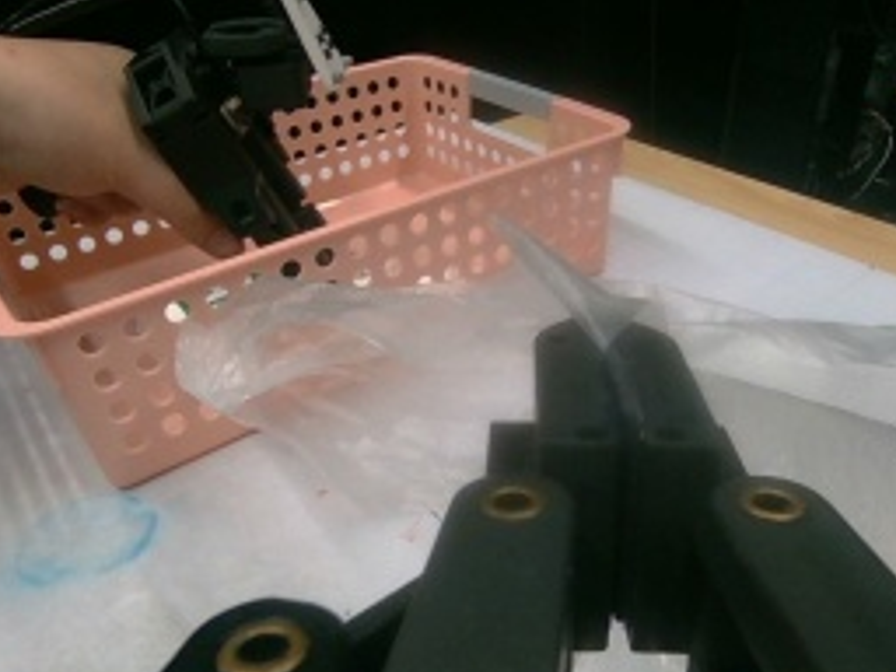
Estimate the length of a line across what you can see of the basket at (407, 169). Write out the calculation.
True size ≈ 26.8 cm
Edge pixels: (31, 344), (621, 155)
Size in pixels = sqrt((621 - 31)^2 + (344 - 155)^2) = 620 px
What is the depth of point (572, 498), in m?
0.073
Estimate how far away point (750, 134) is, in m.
1.522
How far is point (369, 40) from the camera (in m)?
1.248
